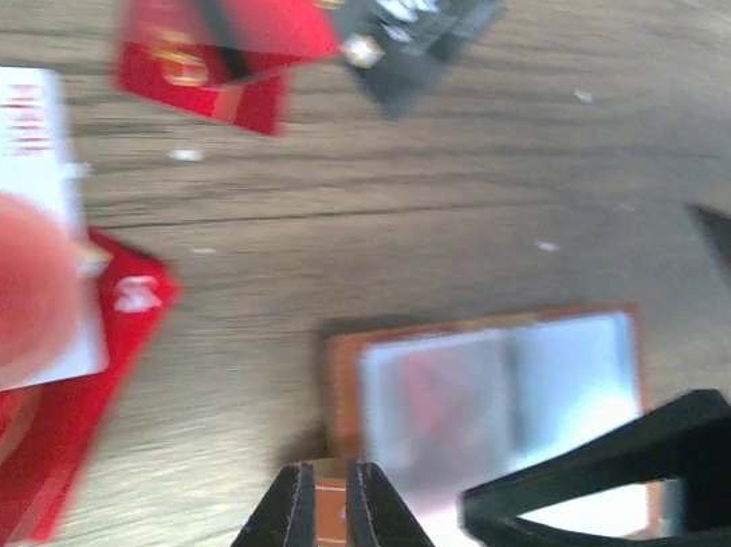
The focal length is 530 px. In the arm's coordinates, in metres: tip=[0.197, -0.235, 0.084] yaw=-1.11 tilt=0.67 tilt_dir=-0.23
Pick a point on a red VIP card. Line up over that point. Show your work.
Red VIP card: at (164, 67)
Where the gripper would land: (220, 430)
Error right in the image ≈ -0.019 m
Error up in the image ≈ 0.112 m
Image right, in the arm's axes = (cos(yaw), sin(yaw)) = (cos(-1.11), sin(-1.11)) = (0.445, -0.896)
Image up, in the arm's axes = (-sin(yaw), cos(yaw)) = (0.896, 0.445)
Move = error right · image right + error up · image up = -0.019 · (0.445, -0.896) + 0.112 · (0.896, 0.445) = (0.092, 0.067) m
Goal = tip + move = (0.197, -0.235) + (0.092, 0.067) = (0.289, -0.168) m
Distance to move = √(0.092² + 0.067²) = 0.114 m
Lined up to begin with (within 0.02 m)? 0.114 ≥ 0.02, so no
